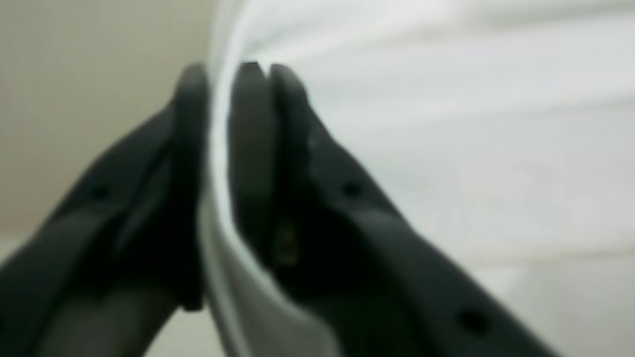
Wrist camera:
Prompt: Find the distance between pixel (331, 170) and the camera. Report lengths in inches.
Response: 3.6 in

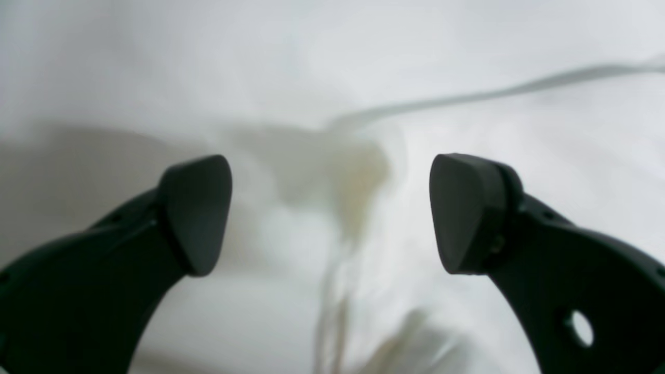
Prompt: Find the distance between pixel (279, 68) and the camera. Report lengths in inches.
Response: 6.8 in

